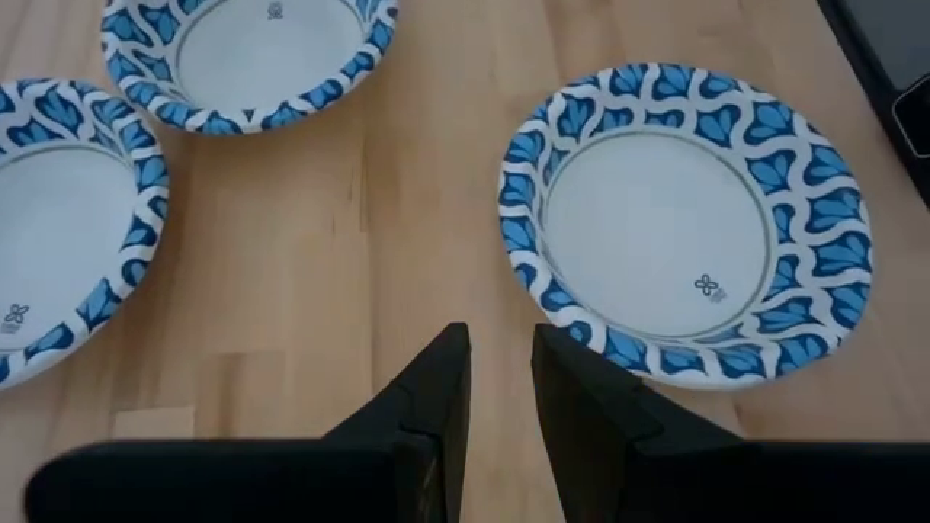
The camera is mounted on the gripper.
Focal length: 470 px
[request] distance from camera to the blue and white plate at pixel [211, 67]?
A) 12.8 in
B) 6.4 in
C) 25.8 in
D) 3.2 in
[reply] A) 12.8 in
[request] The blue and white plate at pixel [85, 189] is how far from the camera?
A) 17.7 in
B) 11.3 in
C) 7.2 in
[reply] B) 11.3 in
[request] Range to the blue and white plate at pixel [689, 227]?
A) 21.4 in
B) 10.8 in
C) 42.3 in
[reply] B) 10.8 in
